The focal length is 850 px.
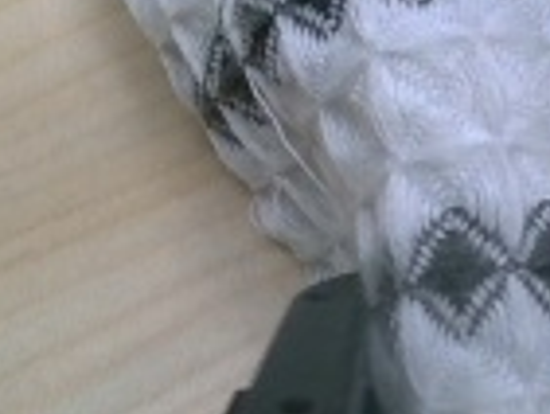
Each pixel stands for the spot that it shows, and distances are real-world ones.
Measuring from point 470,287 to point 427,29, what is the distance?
1.11 inches

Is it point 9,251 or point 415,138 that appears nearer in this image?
point 415,138

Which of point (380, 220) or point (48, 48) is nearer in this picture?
point (380, 220)

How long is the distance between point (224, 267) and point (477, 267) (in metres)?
0.047

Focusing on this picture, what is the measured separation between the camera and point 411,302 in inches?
3.25

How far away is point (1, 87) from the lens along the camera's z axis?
137mm

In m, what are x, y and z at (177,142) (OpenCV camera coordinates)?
(-0.014, -0.009, 0.131)

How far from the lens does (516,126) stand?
0.087 meters

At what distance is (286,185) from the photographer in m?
0.100

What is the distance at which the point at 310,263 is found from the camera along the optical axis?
11.1 cm

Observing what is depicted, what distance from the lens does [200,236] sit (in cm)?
12.3

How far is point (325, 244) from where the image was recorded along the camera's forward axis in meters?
0.101

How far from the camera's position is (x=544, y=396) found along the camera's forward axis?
77mm

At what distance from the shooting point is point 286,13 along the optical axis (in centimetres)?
9.4

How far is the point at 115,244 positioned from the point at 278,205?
2.8 cm

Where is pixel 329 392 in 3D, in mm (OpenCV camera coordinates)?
(5, 16, 72)

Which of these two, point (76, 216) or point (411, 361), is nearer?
point (411, 361)

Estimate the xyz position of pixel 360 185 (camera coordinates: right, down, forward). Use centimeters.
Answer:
(0.9, -0.2, 8.9)
